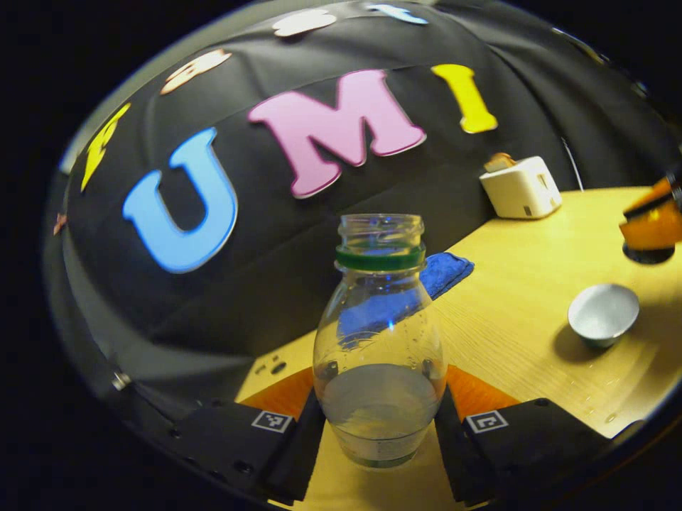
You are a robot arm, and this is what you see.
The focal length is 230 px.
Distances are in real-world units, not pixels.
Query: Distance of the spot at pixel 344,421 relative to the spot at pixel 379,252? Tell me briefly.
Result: Around 0.087 m.
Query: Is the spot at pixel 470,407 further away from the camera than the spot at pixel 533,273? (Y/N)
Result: N
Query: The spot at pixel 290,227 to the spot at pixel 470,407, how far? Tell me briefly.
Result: ~0.469 m
